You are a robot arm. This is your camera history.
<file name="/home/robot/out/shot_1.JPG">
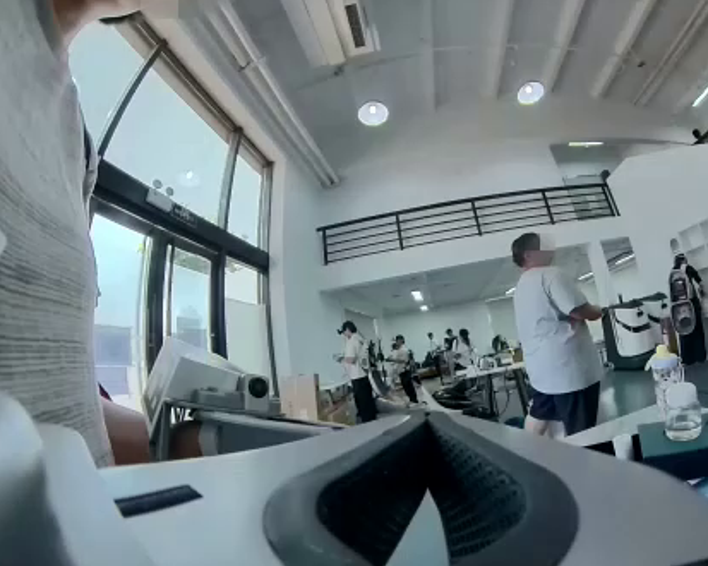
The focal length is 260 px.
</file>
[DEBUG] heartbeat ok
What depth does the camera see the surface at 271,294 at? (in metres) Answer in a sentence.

Along the camera's viewing axis, the surface at 271,294 is 4.05 m out.

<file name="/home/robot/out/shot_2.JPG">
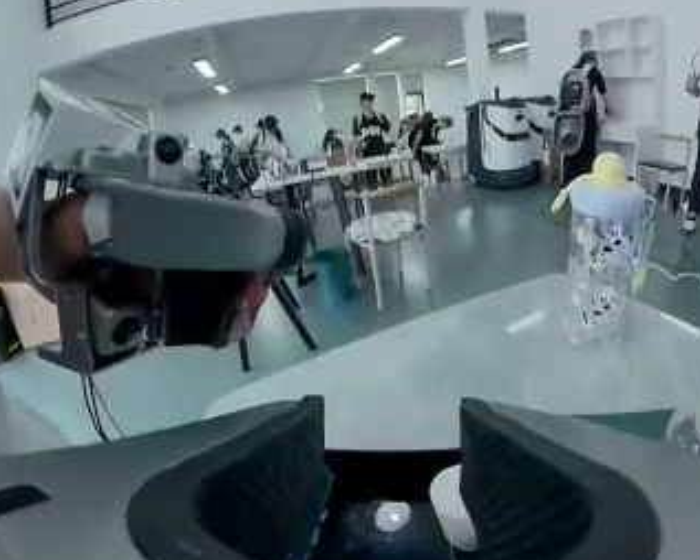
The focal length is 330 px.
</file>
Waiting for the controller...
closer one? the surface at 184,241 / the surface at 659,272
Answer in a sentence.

Comparing how far the surface at 184,241 and the surface at 659,272 are from the camera, the nearer is the surface at 184,241.

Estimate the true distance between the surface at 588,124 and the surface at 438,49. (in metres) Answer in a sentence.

The straight-line distance between the surface at 588,124 and the surface at 438,49 is 2.74 m.

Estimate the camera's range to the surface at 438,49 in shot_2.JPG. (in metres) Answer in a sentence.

The scene depth at the surface at 438,49 in shot_2.JPG is 4.33 m.

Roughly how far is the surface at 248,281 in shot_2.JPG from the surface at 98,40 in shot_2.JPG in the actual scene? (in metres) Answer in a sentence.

The Euclidean distance from the surface at 248,281 in shot_2.JPG to the surface at 98,40 in shot_2.JPG measures 4.43 m.

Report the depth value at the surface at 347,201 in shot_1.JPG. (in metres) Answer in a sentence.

Measured from the camera, the surface at 347,201 in shot_1.JPG is 5.28 m away.

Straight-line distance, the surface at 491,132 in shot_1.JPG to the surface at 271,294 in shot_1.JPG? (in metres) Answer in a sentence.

The distance separating the surface at 491,132 in shot_1.JPG and the surface at 271,294 in shot_1.JPG is roughly 5.25 m.

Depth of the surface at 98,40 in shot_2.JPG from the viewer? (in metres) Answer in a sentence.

The surface at 98,40 in shot_2.JPG has a depth from the camera of 2.62 m.

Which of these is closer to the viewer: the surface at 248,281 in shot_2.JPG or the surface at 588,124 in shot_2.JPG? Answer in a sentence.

Depth-wise, of the surface at 248,281 in shot_2.JPG and the surface at 588,124 in shot_2.JPG, the nearer is the surface at 248,281 in shot_2.JPG.

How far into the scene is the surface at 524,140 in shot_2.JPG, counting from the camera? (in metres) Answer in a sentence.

The surface at 524,140 in shot_2.JPG has a depth from the camera of 3.47 m.

